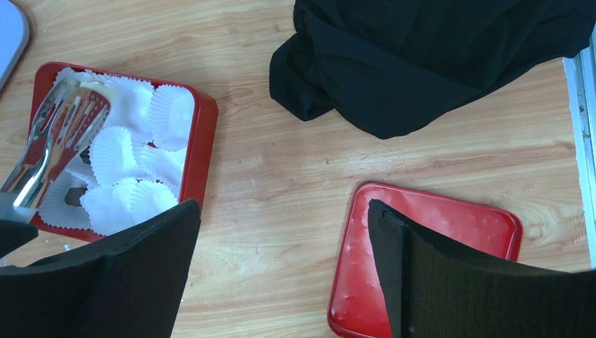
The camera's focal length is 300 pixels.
[request] Along the horizontal axis of the image, is the black cloth near (391, 61) left or right of the red box near (202, 137)?
[reply] Right.
[request] In the image, is the red box near (202, 137) down or up with respect to the black cloth near (391, 61)?
[reply] Down.
